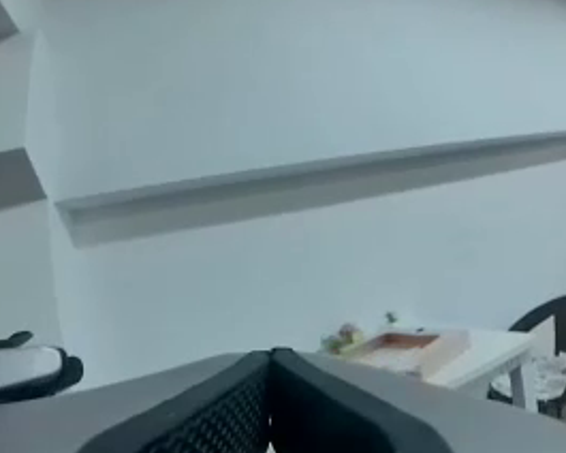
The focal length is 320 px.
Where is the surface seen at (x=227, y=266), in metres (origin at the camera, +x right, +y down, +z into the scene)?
(-0.211, 0.153, 1.222)

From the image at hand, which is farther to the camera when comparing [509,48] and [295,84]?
[509,48]

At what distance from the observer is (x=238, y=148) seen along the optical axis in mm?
1146

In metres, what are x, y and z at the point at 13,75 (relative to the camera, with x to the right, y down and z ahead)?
(-0.937, -0.503, 0.844)

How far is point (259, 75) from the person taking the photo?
4.005ft

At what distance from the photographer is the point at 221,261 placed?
122.0 centimetres

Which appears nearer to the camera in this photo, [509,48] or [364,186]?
[364,186]

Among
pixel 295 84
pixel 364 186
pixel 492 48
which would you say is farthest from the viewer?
pixel 492 48

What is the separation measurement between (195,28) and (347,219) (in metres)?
1.05

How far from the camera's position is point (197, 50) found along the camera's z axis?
119.0cm

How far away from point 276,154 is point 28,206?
35.54 inches

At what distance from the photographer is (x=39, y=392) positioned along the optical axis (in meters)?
0.18

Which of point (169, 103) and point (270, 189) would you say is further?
point (270, 189)

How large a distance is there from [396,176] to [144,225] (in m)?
1.11

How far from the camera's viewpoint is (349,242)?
133.2cm

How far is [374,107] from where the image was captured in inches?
51.14

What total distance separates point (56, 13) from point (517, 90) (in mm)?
2454

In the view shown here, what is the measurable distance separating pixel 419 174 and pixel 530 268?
83.0 centimetres

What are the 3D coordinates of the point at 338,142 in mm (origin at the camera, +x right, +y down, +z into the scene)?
(220, -329, 1231)

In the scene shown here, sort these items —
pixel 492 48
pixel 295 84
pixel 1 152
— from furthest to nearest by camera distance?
1. pixel 492 48
2. pixel 295 84
3. pixel 1 152

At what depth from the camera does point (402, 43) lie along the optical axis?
55.71 inches

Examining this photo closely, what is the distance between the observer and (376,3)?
144.5 cm

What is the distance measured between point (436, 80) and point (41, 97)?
172.6cm
